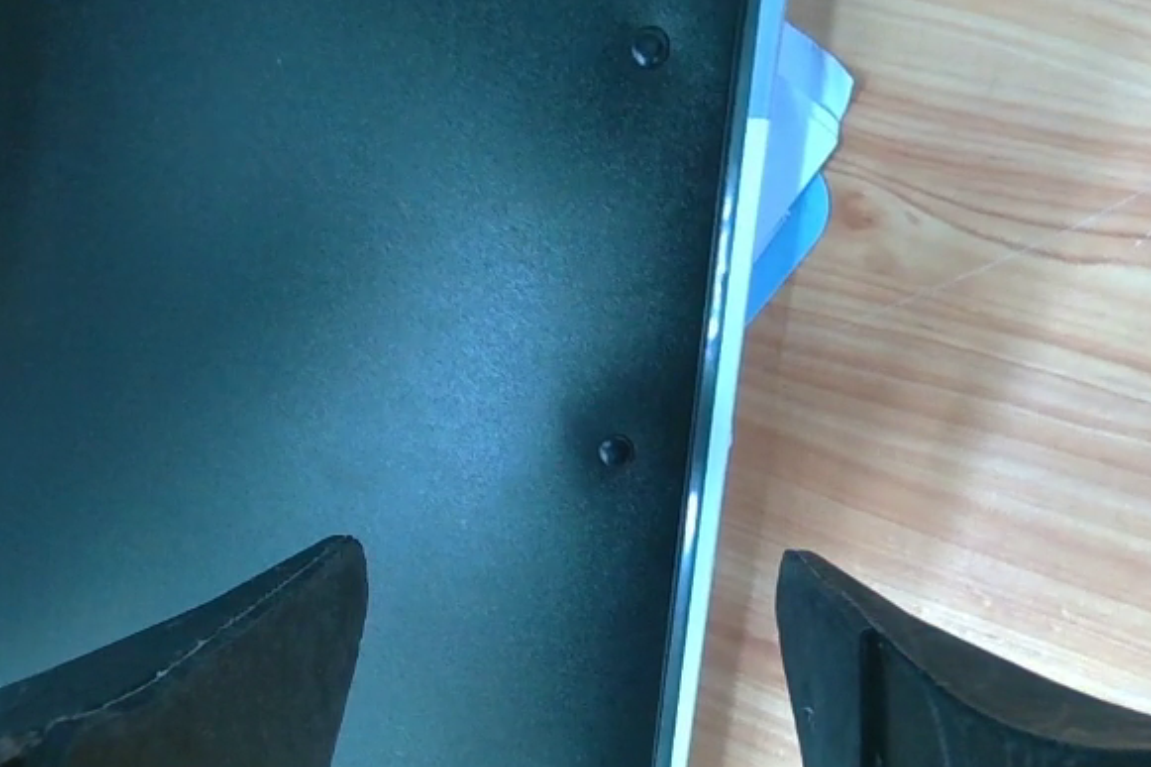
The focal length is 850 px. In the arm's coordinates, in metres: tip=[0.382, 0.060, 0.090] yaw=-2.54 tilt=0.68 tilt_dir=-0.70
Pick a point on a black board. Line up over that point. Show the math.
Black board: pixel (325, 326)
Spot straight below the gripper: (628, 484)
Gap right in the image ~ -0.079 m
Gap up in the image ~ 0.036 m
Image right, in the arm's axes = (cos(yaw), sin(yaw)) = (cos(-2.54), sin(-2.54)) = (-0.824, -0.566)
Image up, in the arm's axes = (-sin(yaw), cos(yaw)) = (0.566, -0.824)
Move = gap right * image right + gap up * image up = -0.079 * (-0.824, -0.566) + 0.036 * (0.566, -0.824) = (0.085, 0.015) m
Goal = tip + move = (0.382, 0.060) + (0.085, 0.015) = (0.467, 0.075) m
Distance to move = sqrt(0.085**2 + 0.015**2) = 0.086 m
Lined up before moving (within 0.02 m)? 0.086 >= 0.02, so no
